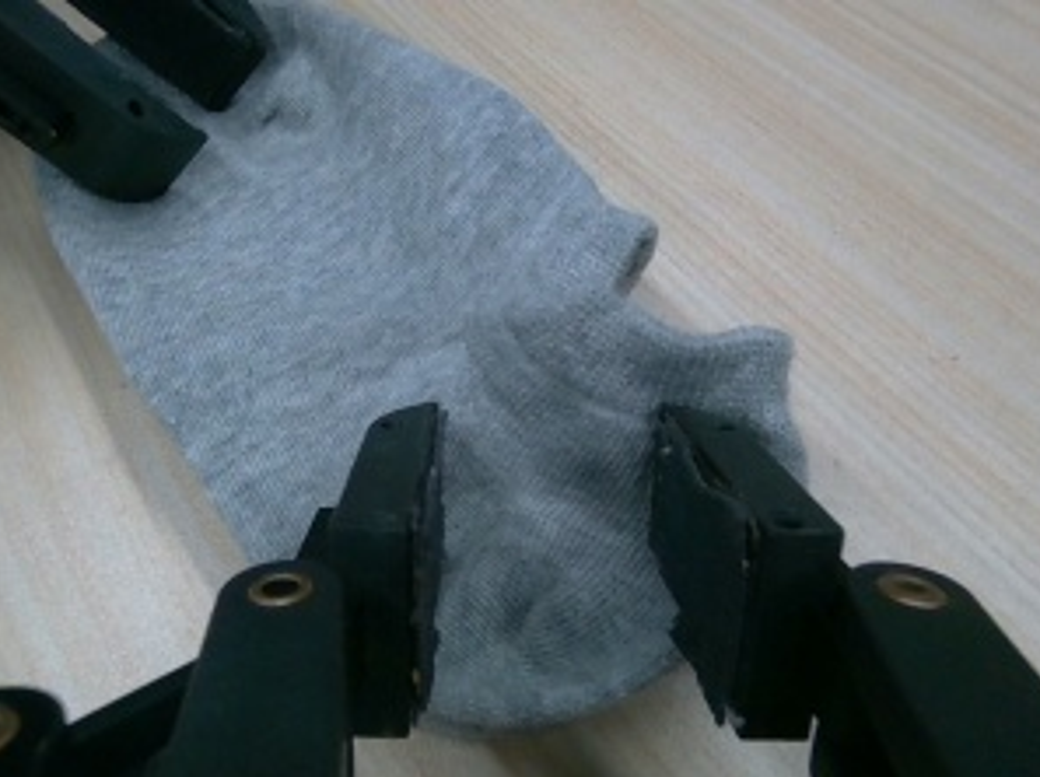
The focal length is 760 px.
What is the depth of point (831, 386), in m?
0.130
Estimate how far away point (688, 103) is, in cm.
16.3
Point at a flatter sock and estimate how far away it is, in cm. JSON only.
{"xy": [383, 260], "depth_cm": 12.9}
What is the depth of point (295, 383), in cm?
11.6
